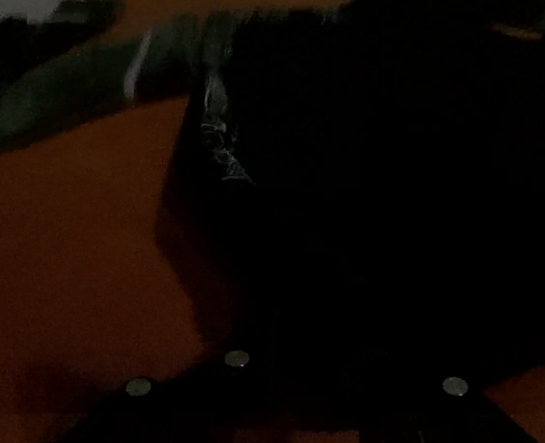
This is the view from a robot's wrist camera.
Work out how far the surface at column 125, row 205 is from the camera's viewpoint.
about 23.8 centimetres
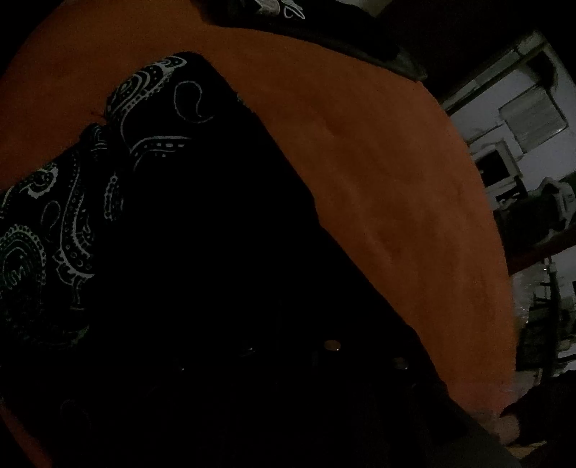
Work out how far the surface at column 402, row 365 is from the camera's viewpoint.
about 7.1 centimetres
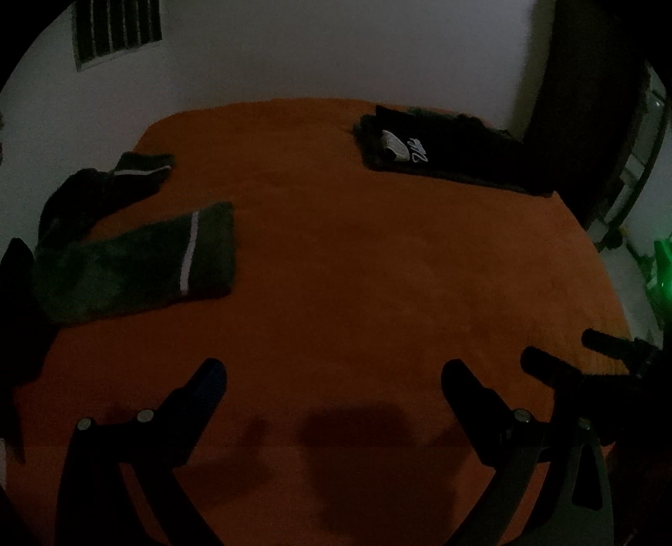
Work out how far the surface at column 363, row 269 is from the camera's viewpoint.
about 34.7 centimetres
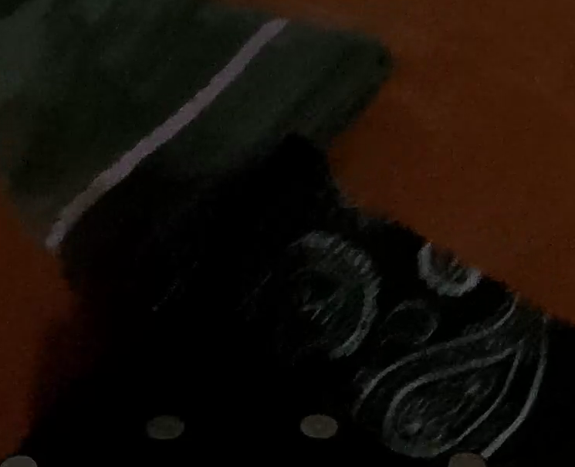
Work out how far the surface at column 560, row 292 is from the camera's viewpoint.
about 15.7 centimetres
